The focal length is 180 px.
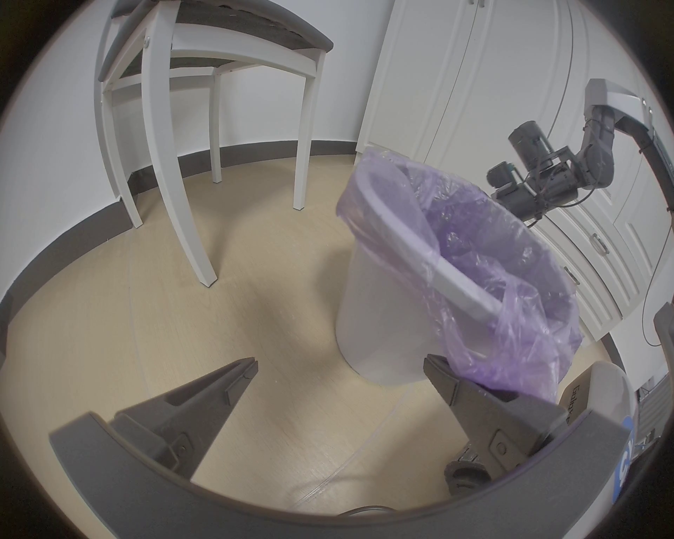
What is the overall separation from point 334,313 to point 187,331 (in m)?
0.25

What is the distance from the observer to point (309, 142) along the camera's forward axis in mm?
395

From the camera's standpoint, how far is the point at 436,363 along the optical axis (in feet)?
0.26

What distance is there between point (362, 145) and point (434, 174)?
871 mm

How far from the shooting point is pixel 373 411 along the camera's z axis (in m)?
0.22

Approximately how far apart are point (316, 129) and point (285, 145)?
0.719 feet

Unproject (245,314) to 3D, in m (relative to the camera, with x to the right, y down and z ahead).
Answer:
(-0.153, 0.073, 0.280)

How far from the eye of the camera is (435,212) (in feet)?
0.70

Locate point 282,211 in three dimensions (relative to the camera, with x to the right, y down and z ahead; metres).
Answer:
(-0.158, -0.170, 0.500)

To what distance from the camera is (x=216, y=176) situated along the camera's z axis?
54.6 centimetres

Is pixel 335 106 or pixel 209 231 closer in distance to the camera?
pixel 209 231

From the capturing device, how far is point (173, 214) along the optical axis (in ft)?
0.60

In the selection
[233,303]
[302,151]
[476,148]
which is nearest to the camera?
[233,303]

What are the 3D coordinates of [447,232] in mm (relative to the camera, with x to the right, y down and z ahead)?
(149, -51, 220)

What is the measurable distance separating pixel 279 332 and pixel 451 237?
29.0cm

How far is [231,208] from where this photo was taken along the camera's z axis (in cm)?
46.7

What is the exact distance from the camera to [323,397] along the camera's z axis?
22.3 centimetres

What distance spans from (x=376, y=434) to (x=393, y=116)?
3.539 feet

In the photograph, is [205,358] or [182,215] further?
[205,358]

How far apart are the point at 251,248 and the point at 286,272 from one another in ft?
0.35

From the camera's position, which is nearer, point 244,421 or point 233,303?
point 244,421

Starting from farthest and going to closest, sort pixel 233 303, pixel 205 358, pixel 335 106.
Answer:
pixel 335 106 → pixel 233 303 → pixel 205 358

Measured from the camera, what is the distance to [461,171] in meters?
0.60
